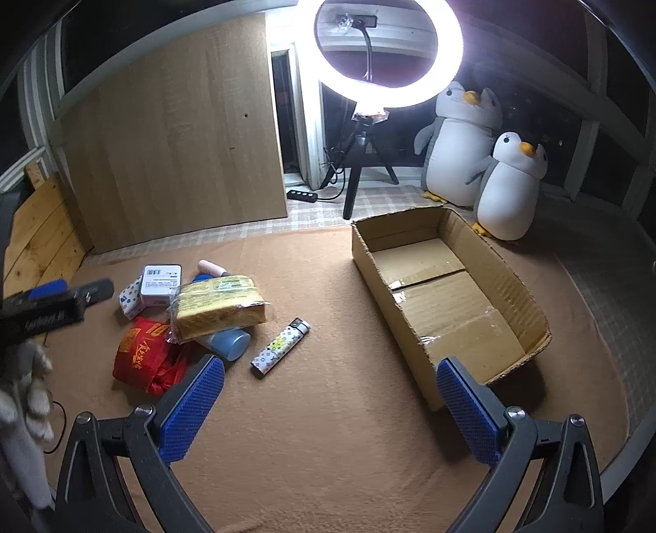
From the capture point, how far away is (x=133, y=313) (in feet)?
1.06

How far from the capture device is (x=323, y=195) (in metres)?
0.52

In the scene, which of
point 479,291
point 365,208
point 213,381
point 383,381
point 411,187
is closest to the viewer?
point 213,381

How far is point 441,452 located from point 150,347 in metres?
0.35

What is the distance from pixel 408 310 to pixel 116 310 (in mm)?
494

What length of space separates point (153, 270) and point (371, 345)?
350mm

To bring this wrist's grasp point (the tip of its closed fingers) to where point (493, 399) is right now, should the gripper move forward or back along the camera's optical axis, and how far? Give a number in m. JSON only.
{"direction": "back", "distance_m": 0.060}

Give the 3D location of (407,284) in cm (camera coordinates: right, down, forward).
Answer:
(10.8, 0.0, 33.7)

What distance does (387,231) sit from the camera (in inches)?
14.49

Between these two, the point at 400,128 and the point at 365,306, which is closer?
the point at 365,306

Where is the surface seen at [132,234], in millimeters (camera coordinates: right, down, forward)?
(-465, -119, 458)

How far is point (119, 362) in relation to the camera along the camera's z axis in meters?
0.24

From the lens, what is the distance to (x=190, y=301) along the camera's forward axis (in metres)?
0.26

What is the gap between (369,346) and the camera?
11.38 inches

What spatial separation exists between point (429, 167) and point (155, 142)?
0.56 meters

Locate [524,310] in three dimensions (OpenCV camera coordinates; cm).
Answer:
(24.9, 3.3, 25.2)

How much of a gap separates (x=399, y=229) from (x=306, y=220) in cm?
18.0

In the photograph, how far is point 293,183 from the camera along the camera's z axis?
0.55 metres

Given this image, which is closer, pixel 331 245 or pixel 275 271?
pixel 275 271

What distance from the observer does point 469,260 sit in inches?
13.41

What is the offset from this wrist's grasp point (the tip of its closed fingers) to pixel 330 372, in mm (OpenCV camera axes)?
(1, 60, 142)

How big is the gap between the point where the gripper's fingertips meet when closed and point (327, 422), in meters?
0.15

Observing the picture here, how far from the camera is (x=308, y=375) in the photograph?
0.886 feet

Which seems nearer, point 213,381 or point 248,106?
point 213,381

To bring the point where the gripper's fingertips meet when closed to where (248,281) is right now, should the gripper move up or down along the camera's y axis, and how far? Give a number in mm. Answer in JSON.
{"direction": "up", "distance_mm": 41}

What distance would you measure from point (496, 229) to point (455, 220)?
0.11 meters

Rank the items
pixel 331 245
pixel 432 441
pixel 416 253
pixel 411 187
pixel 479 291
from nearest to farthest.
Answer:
pixel 432 441 → pixel 479 291 → pixel 416 253 → pixel 331 245 → pixel 411 187
